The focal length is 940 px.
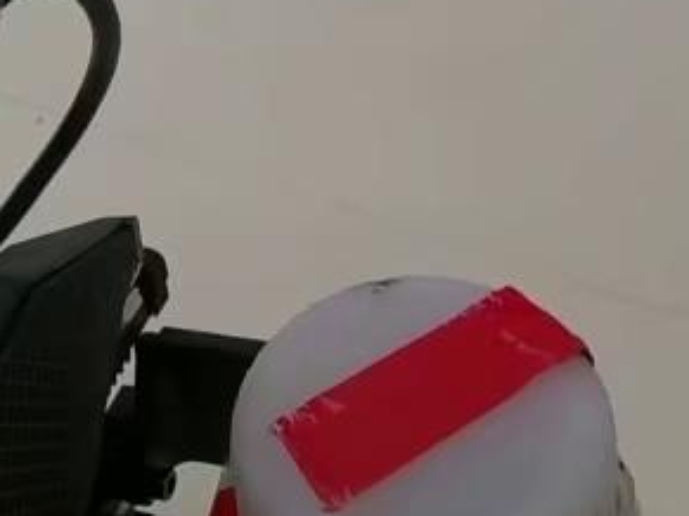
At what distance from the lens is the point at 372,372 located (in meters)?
0.10

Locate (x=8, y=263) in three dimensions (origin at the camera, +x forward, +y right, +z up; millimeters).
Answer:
(84, -30, 0)

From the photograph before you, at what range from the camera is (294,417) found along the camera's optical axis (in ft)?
0.31

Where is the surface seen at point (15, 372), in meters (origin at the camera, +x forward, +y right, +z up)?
(0.072, -0.025, -0.009)

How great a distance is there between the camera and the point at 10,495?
2.77 inches

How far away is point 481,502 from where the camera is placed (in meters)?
0.09

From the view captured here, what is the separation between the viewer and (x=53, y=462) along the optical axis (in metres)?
0.08

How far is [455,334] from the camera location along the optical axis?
0.332 ft

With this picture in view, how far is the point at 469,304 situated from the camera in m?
0.10

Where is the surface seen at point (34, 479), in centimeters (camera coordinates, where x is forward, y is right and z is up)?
(7.5, -2.4, -1.7)

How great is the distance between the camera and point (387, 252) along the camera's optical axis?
379 millimetres

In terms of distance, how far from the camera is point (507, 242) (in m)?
0.38
